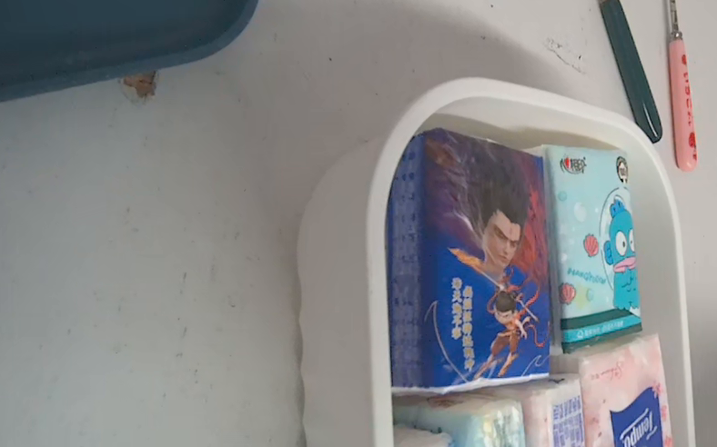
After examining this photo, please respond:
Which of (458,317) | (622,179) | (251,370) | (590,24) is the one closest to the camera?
(458,317)

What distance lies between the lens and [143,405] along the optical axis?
20.4cm

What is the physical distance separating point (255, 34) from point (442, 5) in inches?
3.57

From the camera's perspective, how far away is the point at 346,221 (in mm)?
193

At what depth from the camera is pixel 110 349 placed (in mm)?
201

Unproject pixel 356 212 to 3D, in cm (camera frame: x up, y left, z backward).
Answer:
(0.3, -0.2, -18.6)

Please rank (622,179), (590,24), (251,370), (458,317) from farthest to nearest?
1. (590,24)
2. (622,179)
3. (251,370)
4. (458,317)

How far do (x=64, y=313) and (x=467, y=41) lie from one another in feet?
0.61

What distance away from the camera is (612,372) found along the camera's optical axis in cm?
24.2

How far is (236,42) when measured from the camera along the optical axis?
0.734 feet

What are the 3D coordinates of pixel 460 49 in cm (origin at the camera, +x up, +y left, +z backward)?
(7.5, -4.9, -27.9)

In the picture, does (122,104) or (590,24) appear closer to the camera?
(122,104)

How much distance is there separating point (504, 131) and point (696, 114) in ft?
0.82

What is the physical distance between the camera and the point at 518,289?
21.3 centimetres

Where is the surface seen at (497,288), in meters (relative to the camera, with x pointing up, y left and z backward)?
(-0.022, -0.049, -0.208)

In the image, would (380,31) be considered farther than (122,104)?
Yes

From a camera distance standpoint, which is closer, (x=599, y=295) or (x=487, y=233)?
(x=487, y=233)

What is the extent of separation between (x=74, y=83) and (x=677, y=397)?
26.0 cm

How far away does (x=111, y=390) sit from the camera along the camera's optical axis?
7.90 inches

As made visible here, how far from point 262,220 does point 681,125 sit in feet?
0.95

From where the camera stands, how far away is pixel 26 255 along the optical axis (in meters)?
0.19

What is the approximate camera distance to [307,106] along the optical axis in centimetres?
23.7

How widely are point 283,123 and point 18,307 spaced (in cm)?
9.1
